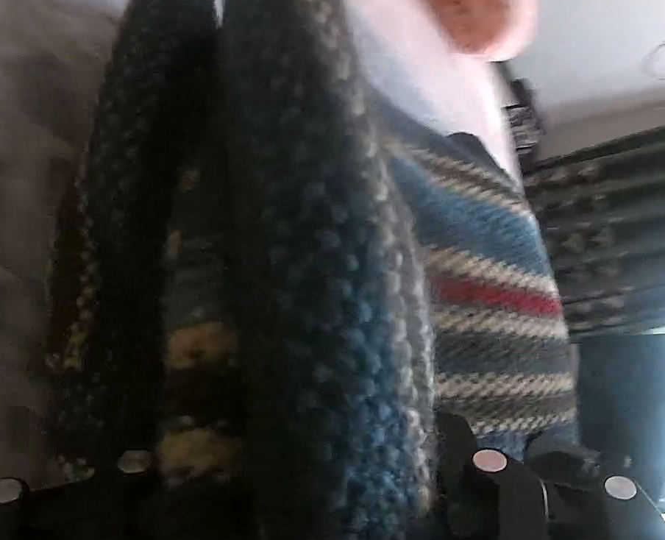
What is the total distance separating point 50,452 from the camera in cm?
9.6

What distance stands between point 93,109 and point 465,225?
14.4 centimetres

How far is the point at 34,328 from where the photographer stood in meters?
0.104

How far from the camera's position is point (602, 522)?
0.209 ft

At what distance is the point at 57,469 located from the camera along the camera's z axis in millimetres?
93

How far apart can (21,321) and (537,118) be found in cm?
258.0

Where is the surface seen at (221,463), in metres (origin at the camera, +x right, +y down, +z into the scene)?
(-0.021, 0.038, 0.080)

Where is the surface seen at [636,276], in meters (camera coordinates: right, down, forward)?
(1.727, 0.049, 2.144)

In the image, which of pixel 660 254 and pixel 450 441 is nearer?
pixel 450 441

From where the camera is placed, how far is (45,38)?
112 millimetres

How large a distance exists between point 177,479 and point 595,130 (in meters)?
3.057

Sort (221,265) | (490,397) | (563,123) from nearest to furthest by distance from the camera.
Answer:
(221,265) → (490,397) → (563,123)

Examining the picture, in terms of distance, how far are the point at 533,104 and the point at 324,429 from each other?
8.447 ft

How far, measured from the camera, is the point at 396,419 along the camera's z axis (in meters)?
0.069

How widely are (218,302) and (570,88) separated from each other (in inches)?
107.19

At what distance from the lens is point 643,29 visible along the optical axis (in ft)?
5.473

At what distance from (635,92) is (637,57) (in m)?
0.327

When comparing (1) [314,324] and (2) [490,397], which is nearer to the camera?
(1) [314,324]

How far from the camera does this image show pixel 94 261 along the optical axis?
98 mm

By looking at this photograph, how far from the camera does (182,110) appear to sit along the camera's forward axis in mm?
106

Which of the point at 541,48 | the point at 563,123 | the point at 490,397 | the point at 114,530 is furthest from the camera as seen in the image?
the point at 563,123

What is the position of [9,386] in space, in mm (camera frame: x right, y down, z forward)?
(-84, 31, 94)

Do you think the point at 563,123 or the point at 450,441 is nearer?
the point at 450,441
